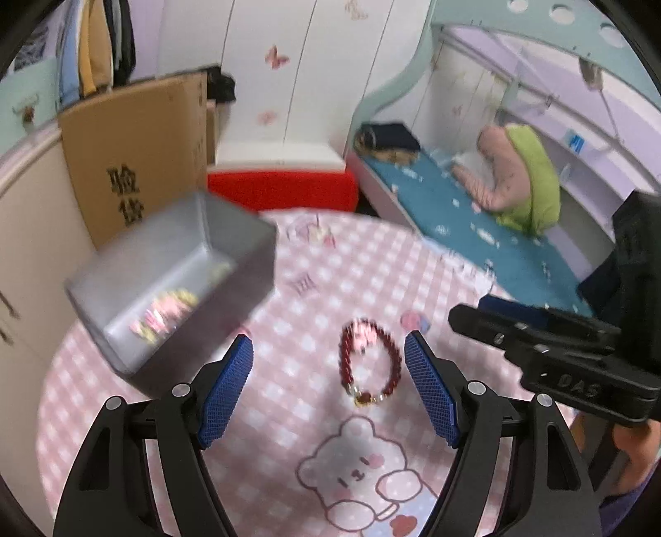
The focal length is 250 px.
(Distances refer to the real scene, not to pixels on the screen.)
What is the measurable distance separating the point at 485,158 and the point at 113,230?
1.850 m

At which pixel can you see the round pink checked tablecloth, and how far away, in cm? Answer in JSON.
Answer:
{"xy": [289, 397], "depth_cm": 16.7}

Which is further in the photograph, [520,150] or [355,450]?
[520,150]

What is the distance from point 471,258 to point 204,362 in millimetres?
936

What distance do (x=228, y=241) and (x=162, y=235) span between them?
63 mm

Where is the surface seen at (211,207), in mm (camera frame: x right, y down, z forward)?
(-102, -61, 205)

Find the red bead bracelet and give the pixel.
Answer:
[370,362]

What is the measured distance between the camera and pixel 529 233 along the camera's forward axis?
116.2cm

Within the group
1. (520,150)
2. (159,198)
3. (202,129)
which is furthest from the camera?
(520,150)

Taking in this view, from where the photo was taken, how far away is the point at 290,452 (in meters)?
0.139

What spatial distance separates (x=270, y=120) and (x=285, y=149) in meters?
0.205

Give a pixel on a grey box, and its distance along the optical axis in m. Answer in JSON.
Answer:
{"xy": [174, 281], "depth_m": 0.209}

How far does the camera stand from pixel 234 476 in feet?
0.391

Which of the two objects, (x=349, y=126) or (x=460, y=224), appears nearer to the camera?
(x=460, y=224)

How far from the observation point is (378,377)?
189 millimetres

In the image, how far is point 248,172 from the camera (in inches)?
41.60

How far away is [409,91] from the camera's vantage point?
3.893 ft

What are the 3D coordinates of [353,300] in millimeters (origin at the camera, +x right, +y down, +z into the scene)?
(26, 23, 237)

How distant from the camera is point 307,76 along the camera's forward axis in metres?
1.048

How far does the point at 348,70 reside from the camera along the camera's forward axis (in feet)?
3.478
